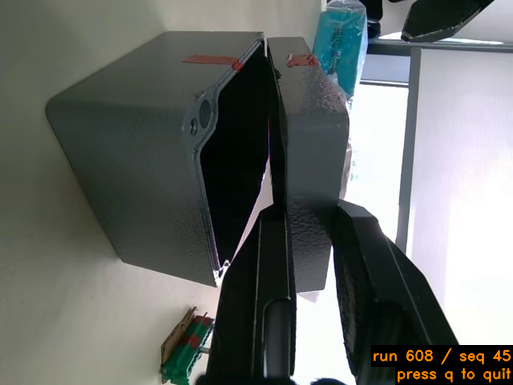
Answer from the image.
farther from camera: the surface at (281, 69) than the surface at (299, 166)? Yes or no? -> yes
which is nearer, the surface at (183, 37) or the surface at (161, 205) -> the surface at (161, 205)
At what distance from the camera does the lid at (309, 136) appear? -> 7.7 centimeters
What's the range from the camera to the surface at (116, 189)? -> 9.3 centimeters
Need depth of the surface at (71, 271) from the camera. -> 9.9 centimeters
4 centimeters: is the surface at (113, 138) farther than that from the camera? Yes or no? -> yes
